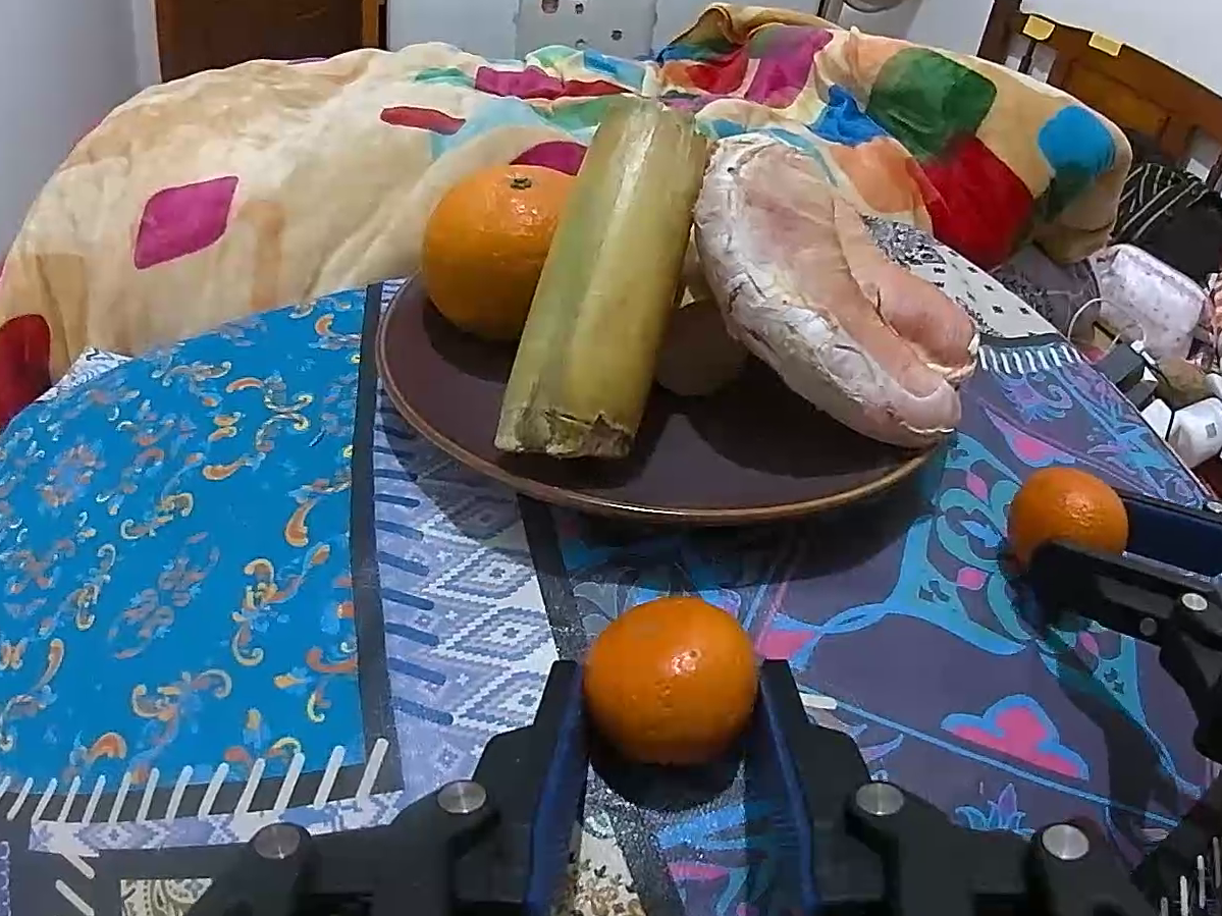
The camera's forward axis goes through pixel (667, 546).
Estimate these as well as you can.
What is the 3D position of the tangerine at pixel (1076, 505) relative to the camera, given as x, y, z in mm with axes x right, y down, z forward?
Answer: 109, -4, 144
